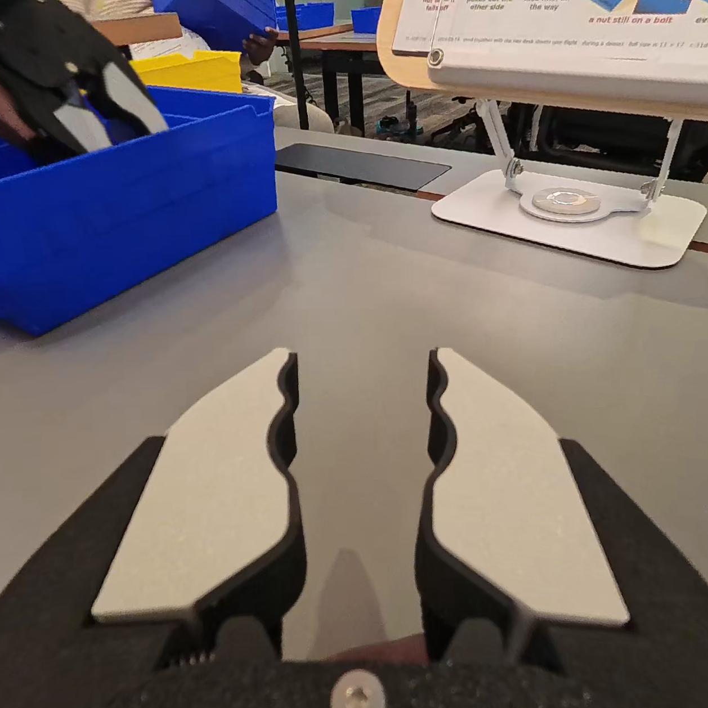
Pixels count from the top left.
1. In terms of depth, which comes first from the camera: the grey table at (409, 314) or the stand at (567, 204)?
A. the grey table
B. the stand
A. the grey table
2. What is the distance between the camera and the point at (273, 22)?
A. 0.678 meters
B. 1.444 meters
B. 1.444 meters
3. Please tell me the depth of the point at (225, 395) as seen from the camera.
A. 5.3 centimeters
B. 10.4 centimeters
B. 10.4 centimeters
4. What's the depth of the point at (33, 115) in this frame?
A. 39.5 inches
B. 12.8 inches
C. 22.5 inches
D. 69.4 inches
B. 12.8 inches
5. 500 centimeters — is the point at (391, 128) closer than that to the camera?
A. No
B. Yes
B. Yes
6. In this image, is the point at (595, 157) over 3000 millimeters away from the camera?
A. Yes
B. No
B. No
